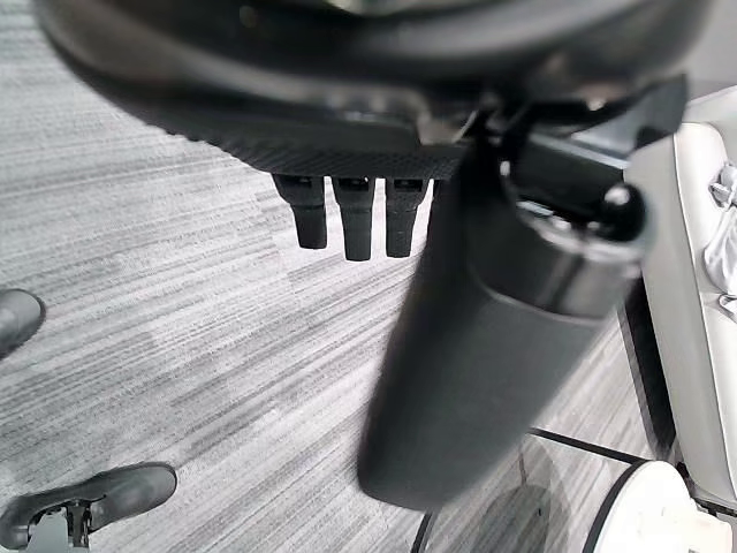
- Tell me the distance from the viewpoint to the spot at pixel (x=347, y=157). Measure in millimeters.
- Its depth is about 70 mm.
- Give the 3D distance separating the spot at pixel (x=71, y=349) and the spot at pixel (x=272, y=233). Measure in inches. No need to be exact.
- Around 13 in.
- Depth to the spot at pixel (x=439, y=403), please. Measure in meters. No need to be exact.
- I'd say 0.07 m.
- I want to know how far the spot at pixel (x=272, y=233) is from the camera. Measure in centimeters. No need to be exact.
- The camera is 64 cm from the spot at pixel (x=272, y=233).
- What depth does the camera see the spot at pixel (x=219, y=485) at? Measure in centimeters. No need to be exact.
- It's roughly 56 cm from the lens.
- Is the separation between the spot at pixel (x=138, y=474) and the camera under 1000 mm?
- yep
